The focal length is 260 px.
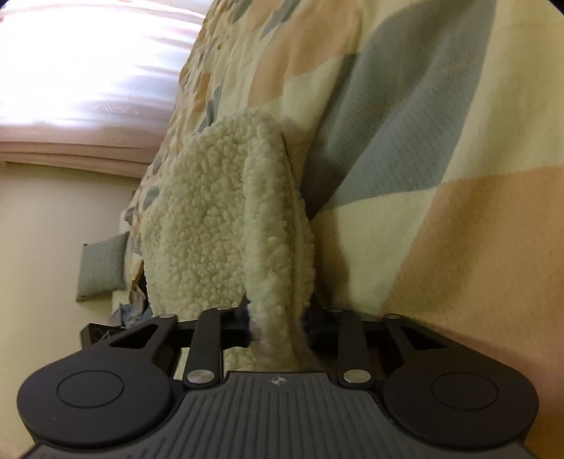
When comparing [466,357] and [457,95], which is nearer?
[466,357]

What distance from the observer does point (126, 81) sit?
1388mm

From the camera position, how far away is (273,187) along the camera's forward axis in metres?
0.116

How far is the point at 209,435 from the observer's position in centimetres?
3.9

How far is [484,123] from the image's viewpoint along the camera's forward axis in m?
0.065

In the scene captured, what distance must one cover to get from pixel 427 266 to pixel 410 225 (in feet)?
0.056

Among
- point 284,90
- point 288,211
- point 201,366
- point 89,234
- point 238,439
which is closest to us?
point 238,439

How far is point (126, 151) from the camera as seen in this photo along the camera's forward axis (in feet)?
6.085

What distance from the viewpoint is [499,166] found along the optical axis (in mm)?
61

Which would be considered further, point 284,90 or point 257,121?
point 284,90

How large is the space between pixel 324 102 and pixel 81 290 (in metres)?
1.760

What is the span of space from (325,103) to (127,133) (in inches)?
84.85

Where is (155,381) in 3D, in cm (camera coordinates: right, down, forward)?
(-3.0, 3.3, 5.1)

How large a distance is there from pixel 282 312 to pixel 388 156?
0.083 meters

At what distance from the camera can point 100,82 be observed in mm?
1302

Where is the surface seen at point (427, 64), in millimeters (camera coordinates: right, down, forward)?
(74, -89, 97)

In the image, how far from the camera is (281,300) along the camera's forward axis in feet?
0.323
